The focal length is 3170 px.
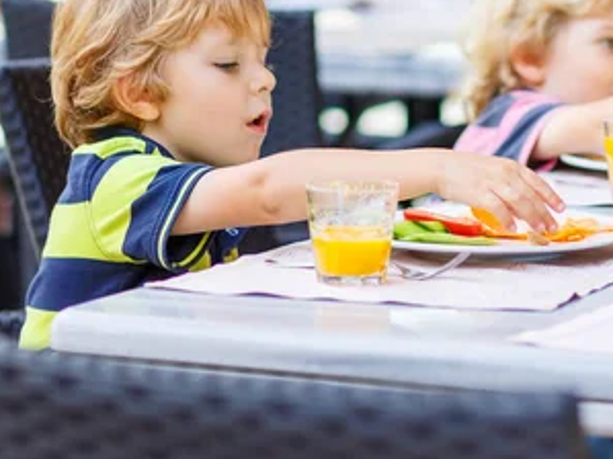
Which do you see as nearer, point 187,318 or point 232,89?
point 187,318

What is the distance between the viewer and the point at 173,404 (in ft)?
4.88

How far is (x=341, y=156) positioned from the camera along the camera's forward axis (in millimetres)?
2752

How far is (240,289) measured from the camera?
244 cm

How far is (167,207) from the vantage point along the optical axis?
2.77 m

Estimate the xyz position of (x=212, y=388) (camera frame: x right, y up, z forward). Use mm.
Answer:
(-44, -74, 1481)

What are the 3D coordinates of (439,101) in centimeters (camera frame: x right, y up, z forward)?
(26, 25, 624)

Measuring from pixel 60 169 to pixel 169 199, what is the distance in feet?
2.61

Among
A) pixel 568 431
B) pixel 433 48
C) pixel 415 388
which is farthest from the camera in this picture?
pixel 433 48

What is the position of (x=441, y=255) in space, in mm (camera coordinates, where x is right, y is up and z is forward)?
(115, -22, 2683)

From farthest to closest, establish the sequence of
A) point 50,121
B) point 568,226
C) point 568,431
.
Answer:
point 50,121 → point 568,226 → point 568,431

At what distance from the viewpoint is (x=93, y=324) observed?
2257 millimetres

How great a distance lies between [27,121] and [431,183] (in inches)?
36.8

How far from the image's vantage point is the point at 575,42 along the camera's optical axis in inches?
157

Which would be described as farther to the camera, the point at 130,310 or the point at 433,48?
the point at 433,48

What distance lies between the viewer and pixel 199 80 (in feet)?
10.0

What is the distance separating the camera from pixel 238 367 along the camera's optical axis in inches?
86.1

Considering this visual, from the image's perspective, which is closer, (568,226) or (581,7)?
(568,226)

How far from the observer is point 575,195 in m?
3.24

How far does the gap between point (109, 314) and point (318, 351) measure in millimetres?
210

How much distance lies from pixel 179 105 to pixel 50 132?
0.49m

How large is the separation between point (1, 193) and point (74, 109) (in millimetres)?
2026

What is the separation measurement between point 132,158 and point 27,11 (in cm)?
159
